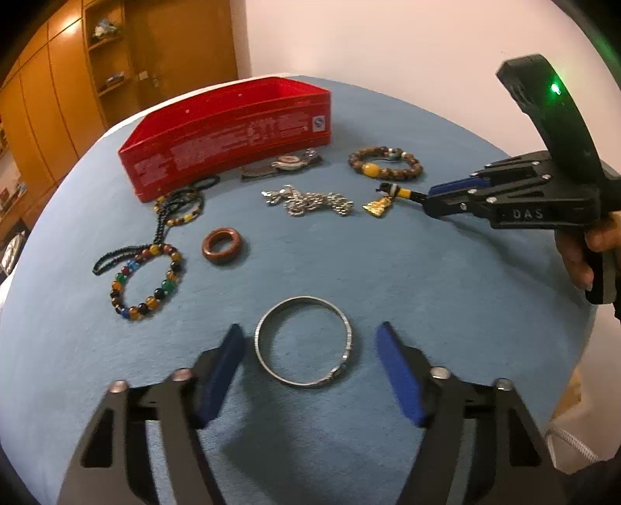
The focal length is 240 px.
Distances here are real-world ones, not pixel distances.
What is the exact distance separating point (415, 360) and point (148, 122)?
1.490 feet

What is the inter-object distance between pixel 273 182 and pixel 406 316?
0.161 metres

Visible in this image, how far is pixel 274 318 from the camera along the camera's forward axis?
12.5 centimetres

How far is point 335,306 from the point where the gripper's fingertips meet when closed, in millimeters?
20

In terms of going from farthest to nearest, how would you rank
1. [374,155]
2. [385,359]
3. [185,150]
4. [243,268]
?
[374,155] → [185,150] → [243,268] → [385,359]

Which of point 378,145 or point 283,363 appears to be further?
point 378,145

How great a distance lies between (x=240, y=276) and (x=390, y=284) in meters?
0.091

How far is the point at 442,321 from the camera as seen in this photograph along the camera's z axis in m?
0.118

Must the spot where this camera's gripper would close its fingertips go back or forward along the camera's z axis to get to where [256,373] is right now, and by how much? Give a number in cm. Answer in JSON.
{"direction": "back", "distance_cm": 2.4}

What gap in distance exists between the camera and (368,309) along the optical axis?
12.6cm

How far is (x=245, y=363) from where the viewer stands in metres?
0.109

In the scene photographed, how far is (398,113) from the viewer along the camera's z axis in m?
0.373

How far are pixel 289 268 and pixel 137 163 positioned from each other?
19.3cm

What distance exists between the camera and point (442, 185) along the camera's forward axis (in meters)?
0.166

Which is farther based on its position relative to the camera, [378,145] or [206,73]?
[206,73]

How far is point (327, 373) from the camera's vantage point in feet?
0.345

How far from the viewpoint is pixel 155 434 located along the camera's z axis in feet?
0.264

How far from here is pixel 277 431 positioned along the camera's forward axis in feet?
0.289

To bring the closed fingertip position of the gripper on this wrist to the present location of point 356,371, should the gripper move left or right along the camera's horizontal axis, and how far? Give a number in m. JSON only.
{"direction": "right", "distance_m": 0.023}

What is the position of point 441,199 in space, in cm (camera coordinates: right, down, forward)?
(10.1, -4.8, 15.7)

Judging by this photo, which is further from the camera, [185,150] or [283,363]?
[185,150]

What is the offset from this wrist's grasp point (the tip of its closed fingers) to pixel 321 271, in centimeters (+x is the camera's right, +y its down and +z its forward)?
(0.8, -3.0, 1.3)

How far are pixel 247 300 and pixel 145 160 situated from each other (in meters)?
0.184

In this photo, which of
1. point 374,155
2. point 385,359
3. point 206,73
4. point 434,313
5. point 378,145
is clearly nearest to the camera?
point 385,359

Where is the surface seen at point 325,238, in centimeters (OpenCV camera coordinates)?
(1.1, -1.7, 16.1)

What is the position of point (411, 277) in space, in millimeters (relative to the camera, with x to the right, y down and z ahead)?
(63, 9, 138)

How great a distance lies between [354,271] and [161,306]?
0.125 meters
